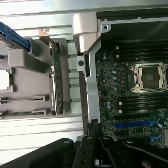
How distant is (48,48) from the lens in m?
0.366

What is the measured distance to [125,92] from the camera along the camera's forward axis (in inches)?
13.84

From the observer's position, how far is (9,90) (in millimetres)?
356

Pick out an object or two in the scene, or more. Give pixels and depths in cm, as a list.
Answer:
- processor socket (149, 78): 34.8 cm

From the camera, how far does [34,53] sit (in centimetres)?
34.4

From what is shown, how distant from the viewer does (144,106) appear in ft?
1.150

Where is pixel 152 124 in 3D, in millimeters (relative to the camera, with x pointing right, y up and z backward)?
(173, -102, -338)

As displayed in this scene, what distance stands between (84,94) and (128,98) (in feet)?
0.374

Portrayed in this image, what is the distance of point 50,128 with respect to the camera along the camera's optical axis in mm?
374

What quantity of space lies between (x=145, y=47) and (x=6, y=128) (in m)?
0.428

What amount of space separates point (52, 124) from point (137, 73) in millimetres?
262

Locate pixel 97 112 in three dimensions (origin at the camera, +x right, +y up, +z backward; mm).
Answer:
(20, -42, -203)

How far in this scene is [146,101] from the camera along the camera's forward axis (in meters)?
0.350

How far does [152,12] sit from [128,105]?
220mm

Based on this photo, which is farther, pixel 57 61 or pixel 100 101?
pixel 100 101

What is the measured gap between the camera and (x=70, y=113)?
0.369 m

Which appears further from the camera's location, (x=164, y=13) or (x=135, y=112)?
(x=135, y=112)

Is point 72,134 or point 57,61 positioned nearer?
point 57,61
